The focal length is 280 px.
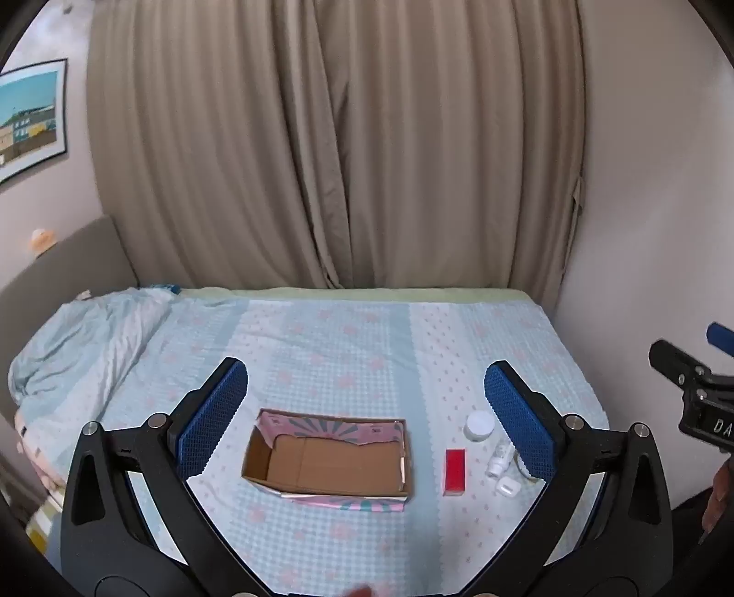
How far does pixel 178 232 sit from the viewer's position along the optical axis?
106.6 cm

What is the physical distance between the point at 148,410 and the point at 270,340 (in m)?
0.484

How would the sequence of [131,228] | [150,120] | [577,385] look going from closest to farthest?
[577,385]
[150,120]
[131,228]

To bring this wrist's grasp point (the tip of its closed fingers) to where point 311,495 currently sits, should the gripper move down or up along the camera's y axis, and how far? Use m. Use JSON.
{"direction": "down", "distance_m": 0.373}

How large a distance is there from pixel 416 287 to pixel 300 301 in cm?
45.8

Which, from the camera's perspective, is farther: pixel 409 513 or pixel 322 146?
pixel 322 146

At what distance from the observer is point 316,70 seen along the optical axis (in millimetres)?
710

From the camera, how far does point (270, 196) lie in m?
0.964

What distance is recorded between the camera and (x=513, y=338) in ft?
2.649

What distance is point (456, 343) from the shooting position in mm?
819

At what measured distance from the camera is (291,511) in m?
0.429

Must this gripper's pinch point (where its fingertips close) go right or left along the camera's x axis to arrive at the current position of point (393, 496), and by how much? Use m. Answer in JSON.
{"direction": "right", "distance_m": 0.047}

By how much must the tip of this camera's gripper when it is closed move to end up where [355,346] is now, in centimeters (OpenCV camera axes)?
(-3.8, 15.2, 70.8)

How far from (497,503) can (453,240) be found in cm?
85.4

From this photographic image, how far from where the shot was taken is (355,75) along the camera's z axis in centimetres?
71.3

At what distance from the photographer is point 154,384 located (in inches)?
27.10

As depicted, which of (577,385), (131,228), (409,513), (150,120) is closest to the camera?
(409,513)

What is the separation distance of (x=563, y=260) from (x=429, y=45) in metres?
0.943

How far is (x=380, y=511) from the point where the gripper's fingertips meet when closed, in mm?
518

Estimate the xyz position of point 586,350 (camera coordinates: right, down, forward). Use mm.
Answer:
(813, 244, 805)

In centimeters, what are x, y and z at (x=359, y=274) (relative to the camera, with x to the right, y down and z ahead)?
(-3.6, -4.3, 118.4)

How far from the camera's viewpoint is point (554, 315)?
3.463 ft

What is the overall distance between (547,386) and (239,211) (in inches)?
47.05

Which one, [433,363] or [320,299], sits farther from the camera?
[320,299]

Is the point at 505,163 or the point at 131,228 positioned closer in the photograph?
the point at 505,163

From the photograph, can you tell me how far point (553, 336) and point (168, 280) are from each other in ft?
5.571

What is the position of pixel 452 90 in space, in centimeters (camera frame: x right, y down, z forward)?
(26.6, -61.1, 71.2)
